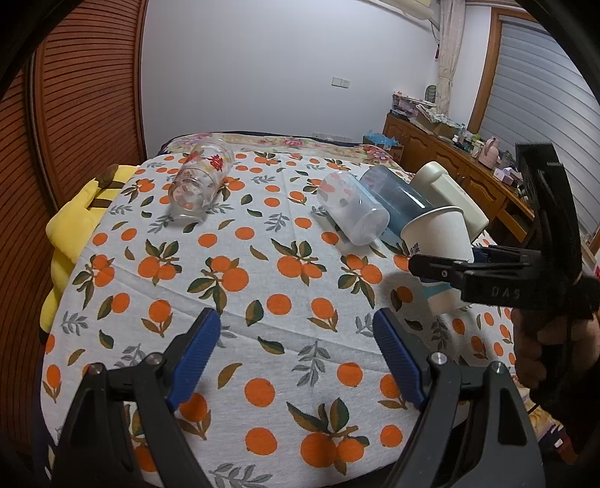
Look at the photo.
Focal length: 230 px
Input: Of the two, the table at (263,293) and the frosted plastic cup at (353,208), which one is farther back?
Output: frosted plastic cup
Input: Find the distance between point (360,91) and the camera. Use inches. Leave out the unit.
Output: 70.0
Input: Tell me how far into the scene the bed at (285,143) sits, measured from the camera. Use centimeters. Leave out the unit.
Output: 126.1
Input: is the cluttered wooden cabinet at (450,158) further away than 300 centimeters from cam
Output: No
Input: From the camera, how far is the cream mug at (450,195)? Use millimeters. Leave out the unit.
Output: 282
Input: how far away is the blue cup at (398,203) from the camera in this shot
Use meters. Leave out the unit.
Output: 0.260
